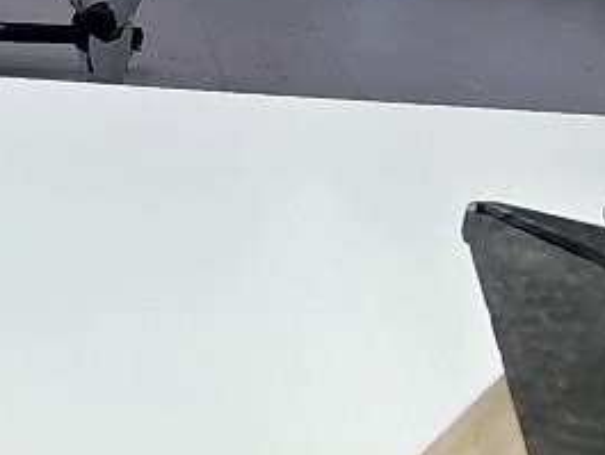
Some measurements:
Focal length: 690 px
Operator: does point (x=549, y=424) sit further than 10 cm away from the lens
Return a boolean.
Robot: False
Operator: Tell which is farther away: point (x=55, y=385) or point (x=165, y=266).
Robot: Point (x=165, y=266)
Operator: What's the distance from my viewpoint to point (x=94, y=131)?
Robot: Approx. 35.2 cm
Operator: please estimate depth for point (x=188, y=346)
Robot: Approx. 24.2 cm
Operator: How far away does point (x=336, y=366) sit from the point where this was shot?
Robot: Approx. 25.1 cm
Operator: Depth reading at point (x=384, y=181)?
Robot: Approx. 37.1 cm
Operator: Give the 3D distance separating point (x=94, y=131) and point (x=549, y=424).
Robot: Approx. 31.3 cm
